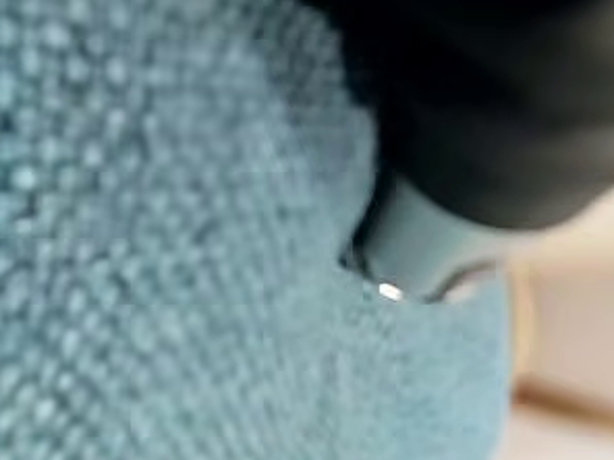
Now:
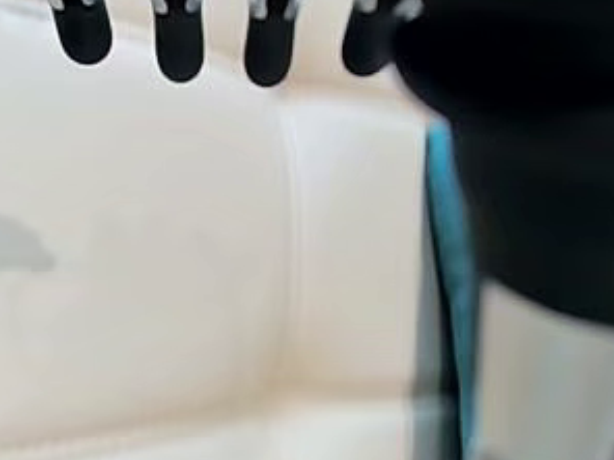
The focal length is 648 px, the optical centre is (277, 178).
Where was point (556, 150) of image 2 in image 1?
on the gripper
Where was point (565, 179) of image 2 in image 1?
on the gripper
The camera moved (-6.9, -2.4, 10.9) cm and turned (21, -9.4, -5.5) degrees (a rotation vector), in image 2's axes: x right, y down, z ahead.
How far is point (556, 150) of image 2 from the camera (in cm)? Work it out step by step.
In image 1: it moves with the camera, so can't triangulate
Estimated depth: about 5.6 cm
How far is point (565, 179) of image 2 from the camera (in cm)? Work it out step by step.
In image 1: it moves with the camera, so can't triangulate
Estimated depth: about 5.7 cm
